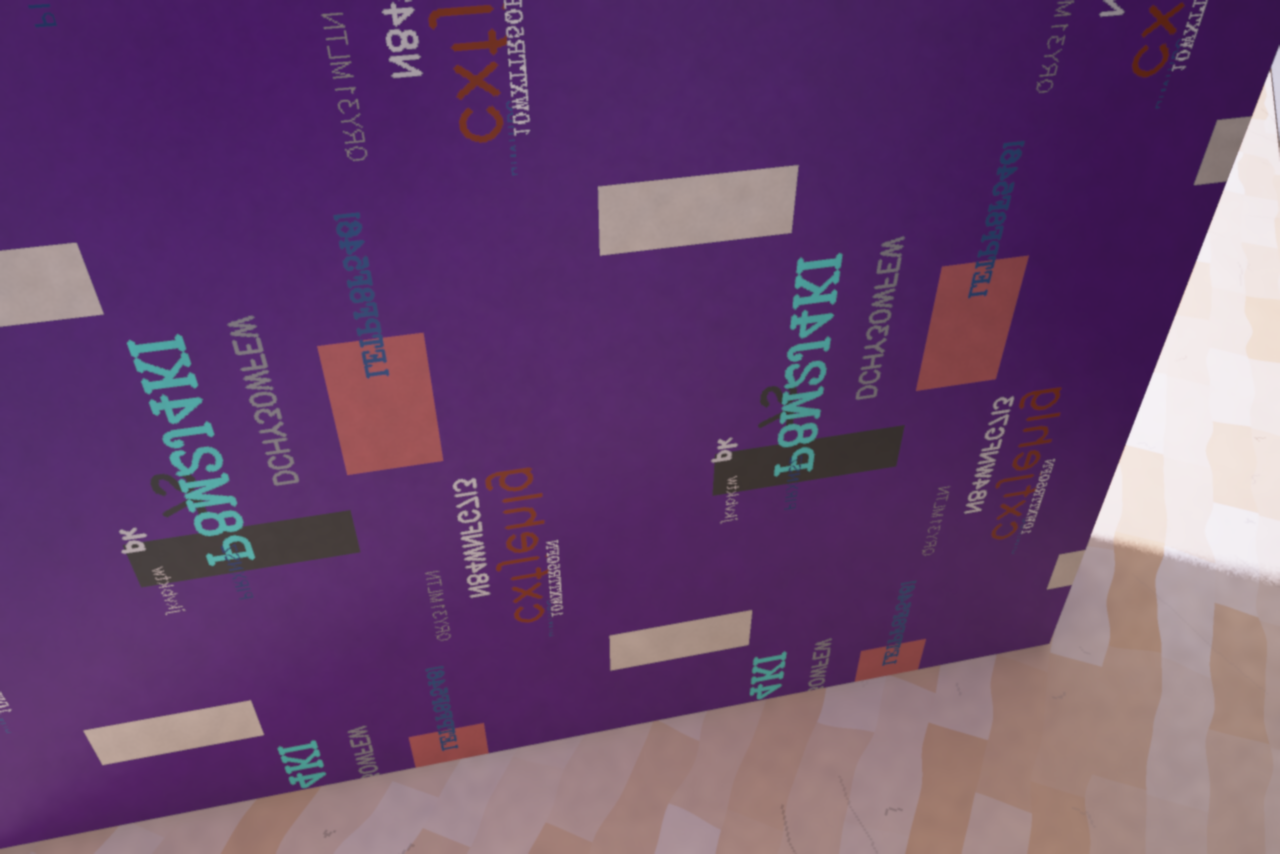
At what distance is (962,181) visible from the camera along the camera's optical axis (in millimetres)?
205

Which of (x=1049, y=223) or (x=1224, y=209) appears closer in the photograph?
(x=1049, y=223)

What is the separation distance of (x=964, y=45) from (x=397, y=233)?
10.3 cm

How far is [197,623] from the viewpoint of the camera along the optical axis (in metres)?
0.233

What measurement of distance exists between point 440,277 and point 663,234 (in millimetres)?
41

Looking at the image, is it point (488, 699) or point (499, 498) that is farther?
point (488, 699)

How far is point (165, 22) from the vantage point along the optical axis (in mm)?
156

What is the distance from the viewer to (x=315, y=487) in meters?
0.217

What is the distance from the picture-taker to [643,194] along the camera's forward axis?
0.628ft

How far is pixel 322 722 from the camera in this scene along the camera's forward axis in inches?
10.36

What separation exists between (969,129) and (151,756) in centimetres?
22.7

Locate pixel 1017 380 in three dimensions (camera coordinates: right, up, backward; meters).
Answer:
(0.084, 0.010, -0.242)

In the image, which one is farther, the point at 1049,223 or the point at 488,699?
the point at 488,699

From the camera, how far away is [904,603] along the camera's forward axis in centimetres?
28.6

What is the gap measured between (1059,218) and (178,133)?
16.2 cm

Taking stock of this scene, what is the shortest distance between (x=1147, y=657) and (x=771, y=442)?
0.152 meters

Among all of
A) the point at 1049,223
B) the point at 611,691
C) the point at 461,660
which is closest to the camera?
the point at 1049,223

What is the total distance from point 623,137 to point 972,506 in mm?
137

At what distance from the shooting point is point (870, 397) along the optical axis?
0.235 metres

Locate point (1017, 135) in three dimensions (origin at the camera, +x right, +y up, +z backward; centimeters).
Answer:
(7.0, 5.4, -20.1)

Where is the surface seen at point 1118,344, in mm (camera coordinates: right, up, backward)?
(107, 18, -242)

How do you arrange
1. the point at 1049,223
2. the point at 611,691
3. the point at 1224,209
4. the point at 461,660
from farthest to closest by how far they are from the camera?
1. the point at 1224,209
2. the point at 611,691
3. the point at 461,660
4. the point at 1049,223

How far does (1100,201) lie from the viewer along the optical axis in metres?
0.216
